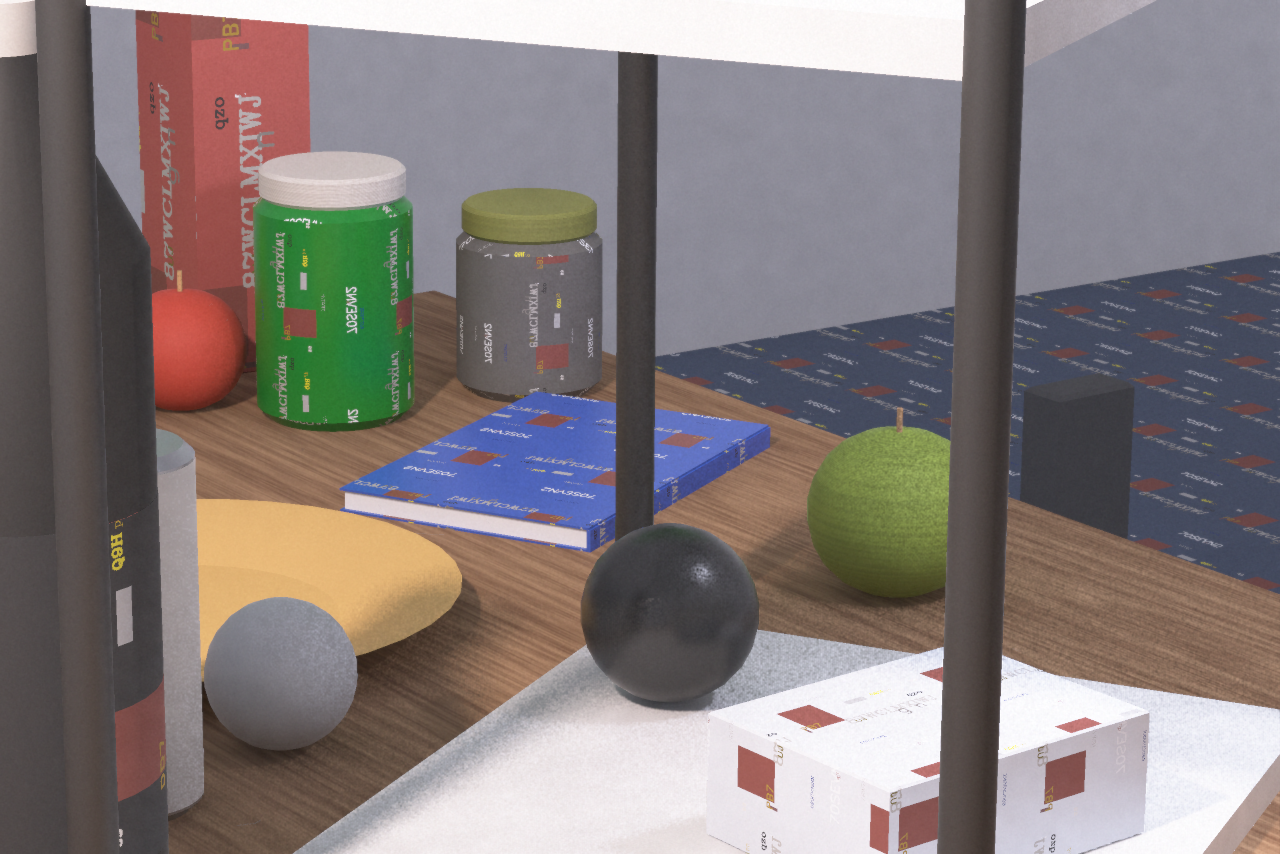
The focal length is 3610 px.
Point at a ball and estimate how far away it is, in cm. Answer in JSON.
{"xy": [669, 612], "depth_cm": 131.1}
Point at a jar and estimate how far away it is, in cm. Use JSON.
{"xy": [529, 294], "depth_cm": 178.2}
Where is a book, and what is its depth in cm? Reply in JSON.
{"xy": [547, 471], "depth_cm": 165.2}
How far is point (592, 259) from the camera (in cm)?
179.6
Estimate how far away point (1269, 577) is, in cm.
421.3
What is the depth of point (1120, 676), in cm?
142.5
